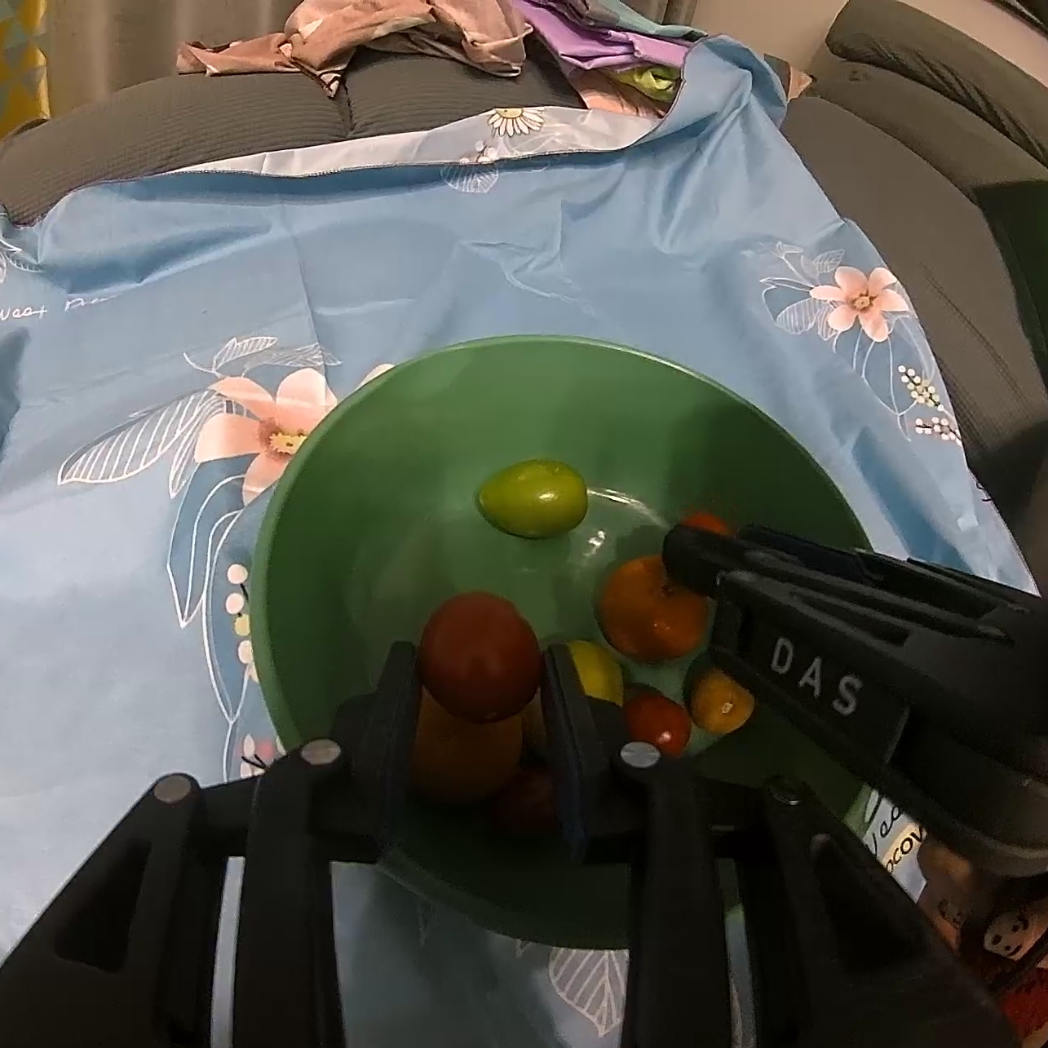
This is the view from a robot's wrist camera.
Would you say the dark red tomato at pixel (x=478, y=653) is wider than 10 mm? yes
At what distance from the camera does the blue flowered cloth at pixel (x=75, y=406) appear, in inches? Close to 9.3 in.
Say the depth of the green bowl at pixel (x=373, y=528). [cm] I'd say 19.1 cm.
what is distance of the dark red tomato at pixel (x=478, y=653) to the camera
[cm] That's 10.8 cm.
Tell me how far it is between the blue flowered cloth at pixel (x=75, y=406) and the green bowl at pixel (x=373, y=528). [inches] Estimated: 9.6 in.
